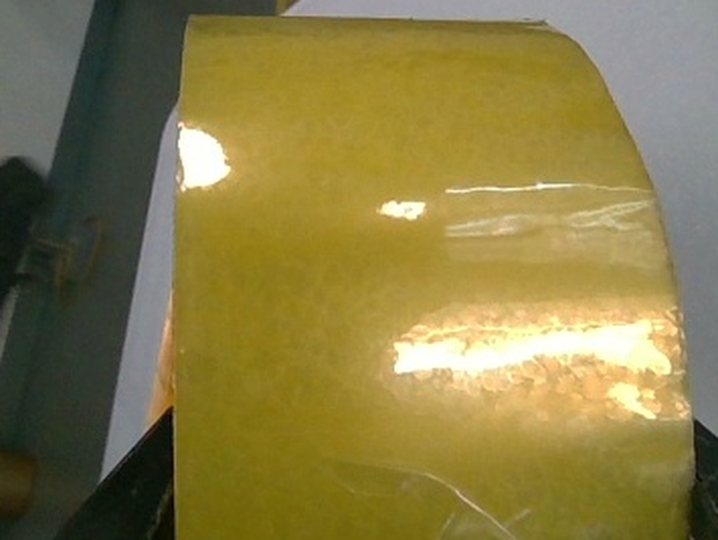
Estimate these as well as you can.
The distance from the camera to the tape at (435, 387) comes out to 75 millimetres.
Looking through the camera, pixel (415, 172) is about 81 millimetres away.
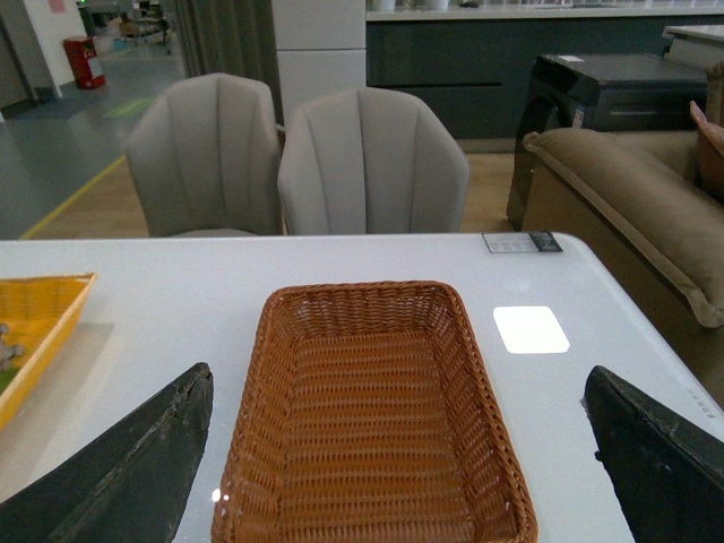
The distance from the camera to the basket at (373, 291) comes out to 573 millimetres.
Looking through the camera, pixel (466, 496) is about 403 millimetres away.
